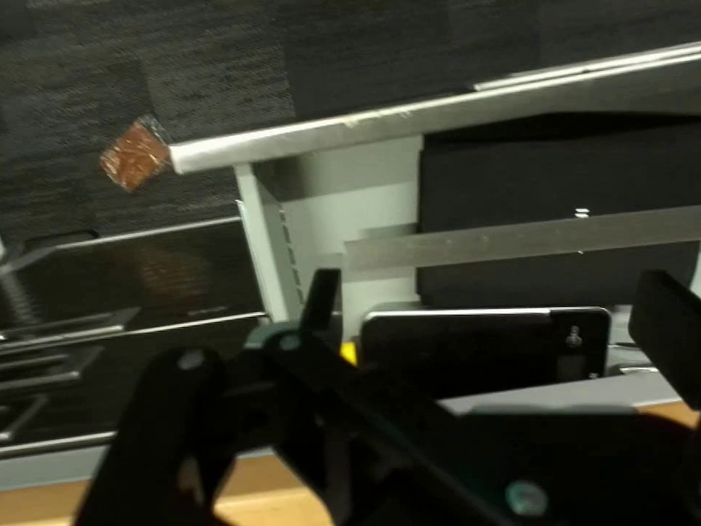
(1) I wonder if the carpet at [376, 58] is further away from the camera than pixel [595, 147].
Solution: Yes.
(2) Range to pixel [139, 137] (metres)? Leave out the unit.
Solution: 1.247
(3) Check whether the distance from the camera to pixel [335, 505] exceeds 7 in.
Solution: No.
